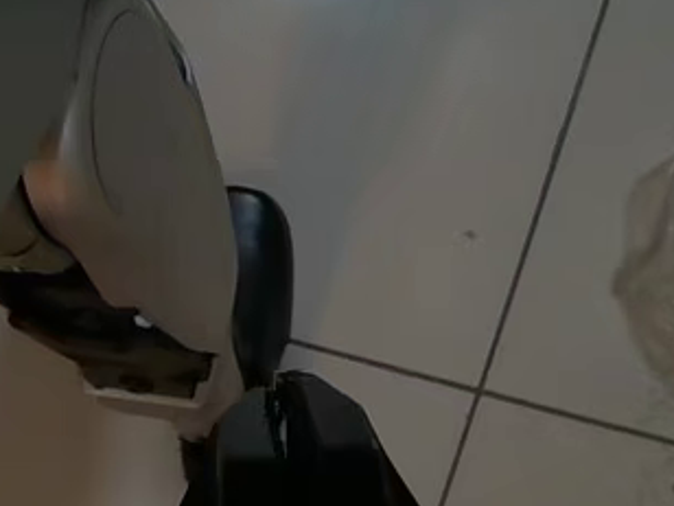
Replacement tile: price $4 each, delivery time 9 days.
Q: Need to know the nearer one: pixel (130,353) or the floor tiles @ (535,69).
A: pixel (130,353)
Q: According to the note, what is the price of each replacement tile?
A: Each replacement tile costs $4.
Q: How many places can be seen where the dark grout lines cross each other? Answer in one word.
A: One
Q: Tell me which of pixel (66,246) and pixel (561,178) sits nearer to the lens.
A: pixel (66,246)
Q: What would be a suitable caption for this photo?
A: A pale robotic arm and a black gripper hang over a light tiled floor.
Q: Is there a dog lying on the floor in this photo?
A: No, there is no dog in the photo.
